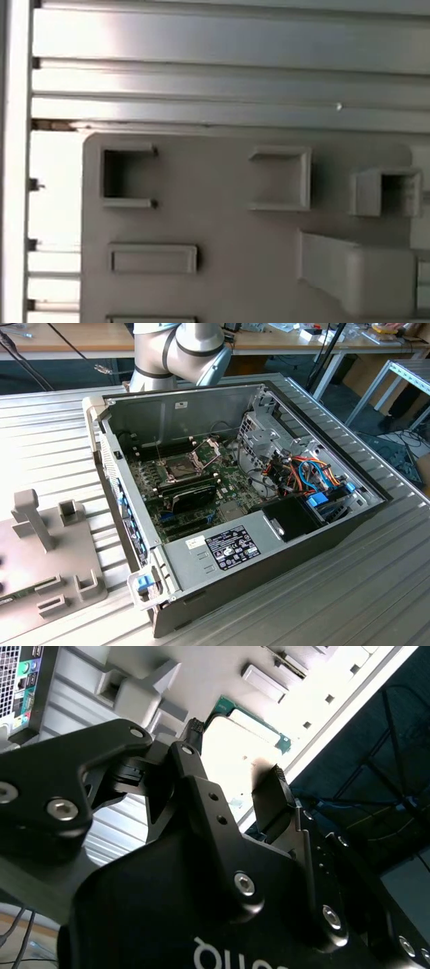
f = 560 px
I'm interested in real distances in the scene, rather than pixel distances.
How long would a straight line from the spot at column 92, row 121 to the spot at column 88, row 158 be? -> Approx. 2.7 cm.
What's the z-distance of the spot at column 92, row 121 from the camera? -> Approx. 36.9 cm.
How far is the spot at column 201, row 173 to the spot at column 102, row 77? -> Approx. 9.1 cm.
